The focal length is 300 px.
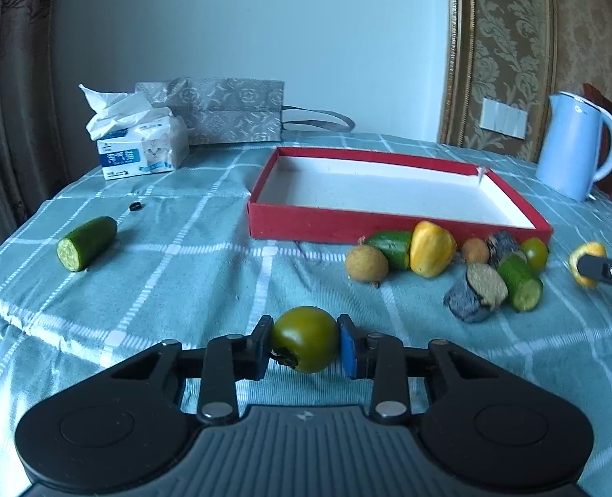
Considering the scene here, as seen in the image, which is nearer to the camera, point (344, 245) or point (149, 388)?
point (149, 388)

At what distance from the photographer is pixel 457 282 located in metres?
0.186

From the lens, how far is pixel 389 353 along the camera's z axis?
0.087 meters

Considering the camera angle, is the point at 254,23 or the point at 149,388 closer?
the point at 149,388

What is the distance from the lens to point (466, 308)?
0.570 ft

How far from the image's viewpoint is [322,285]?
20.8cm

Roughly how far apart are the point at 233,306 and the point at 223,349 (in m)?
0.102

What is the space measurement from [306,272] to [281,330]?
0.094 m

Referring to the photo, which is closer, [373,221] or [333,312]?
[333,312]

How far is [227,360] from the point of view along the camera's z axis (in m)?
0.082

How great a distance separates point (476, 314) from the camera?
0.561 ft

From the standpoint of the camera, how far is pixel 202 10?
576mm

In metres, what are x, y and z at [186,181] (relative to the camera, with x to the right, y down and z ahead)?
(-0.159, -0.089, 0.364)

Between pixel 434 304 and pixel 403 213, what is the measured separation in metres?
0.137

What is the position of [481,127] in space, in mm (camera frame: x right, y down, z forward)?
(491, -342, 675)

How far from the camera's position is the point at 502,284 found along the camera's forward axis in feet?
0.562

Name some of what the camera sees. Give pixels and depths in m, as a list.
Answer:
- round green fruit (306, 338): 0.125 m
- red tray (328, 226): 0.240 m
- brown round fruit (365, 263): 0.203 m
- yellow fruit (431, 249): 0.201 m
- tissue pack (140, 147): 0.365 m
- dark chunk (474, 293): 0.166 m

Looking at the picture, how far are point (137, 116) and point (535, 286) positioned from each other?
0.519 m
